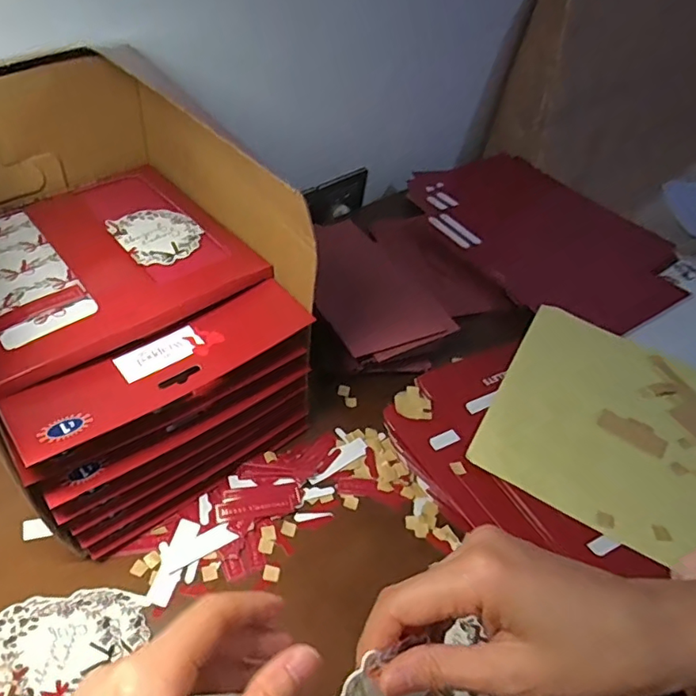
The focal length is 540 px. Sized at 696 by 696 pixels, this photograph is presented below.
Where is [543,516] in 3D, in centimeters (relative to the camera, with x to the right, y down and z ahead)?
(14.0, 12.3, 40.8)

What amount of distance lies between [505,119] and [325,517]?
68.1 cm

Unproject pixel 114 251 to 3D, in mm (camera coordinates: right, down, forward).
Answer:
(-162, -66, 357)

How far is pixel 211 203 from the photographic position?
1.360 feet

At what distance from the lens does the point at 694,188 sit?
4.890ft

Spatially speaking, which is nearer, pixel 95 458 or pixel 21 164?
pixel 95 458

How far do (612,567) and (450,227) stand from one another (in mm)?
418

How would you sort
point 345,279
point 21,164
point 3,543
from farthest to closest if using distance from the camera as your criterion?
1. point 345,279
2. point 21,164
3. point 3,543

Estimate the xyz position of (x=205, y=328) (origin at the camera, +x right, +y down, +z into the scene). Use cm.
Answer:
(-9.5, -1.3, 34.8)

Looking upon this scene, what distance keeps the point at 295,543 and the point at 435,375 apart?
0.196 meters

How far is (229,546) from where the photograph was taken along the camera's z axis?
371mm

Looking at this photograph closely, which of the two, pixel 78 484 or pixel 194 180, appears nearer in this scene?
pixel 78 484

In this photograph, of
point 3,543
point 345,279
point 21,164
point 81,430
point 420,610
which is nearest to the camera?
point 420,610

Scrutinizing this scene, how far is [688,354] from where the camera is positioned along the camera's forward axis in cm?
67.1

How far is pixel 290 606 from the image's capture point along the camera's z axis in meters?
0.359

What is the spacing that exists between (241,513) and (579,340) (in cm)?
34.7

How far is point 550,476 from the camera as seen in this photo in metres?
0.430

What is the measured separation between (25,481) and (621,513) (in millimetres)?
402

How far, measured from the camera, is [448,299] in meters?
0.637

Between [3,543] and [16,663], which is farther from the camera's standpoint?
[3,543]

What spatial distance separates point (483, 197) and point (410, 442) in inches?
22.47

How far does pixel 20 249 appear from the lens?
0.357 metres

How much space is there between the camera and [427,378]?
0.488m
